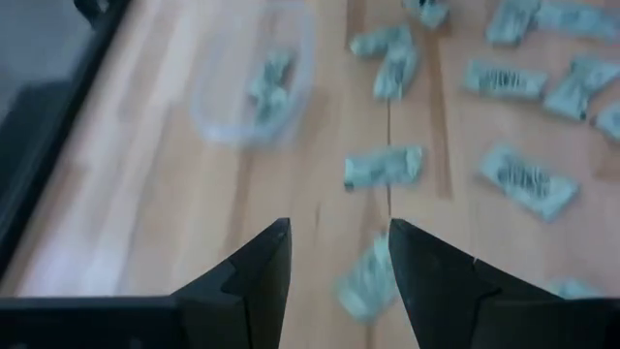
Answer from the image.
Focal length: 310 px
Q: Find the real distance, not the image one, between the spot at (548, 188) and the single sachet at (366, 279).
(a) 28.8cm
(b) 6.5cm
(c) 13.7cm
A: (c)
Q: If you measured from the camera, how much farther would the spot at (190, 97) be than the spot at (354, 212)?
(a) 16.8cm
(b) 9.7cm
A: (b)
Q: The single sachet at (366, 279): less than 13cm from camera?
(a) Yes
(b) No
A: (b)
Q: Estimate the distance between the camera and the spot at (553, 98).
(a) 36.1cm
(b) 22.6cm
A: (b)
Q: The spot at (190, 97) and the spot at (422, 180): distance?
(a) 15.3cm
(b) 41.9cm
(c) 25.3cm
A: (c)
